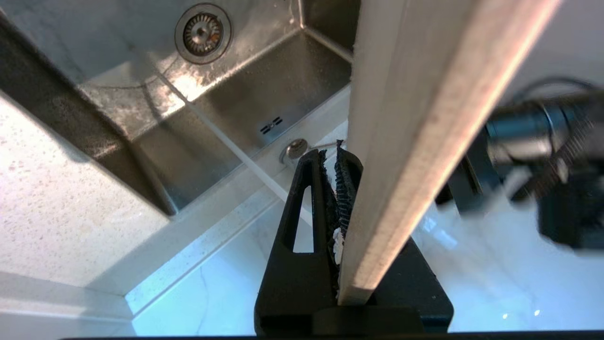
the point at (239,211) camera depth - 67.2 centimeters
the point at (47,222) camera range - 33.1 centimeters
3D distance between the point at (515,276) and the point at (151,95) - 75.6 centimeters
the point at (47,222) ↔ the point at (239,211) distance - 37.0 centimeters
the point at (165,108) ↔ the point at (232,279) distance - 36.9 centimeters
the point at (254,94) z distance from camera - 64.7 centimeters
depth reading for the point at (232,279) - 59.0 centimeters
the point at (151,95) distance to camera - 57.7 centimeters
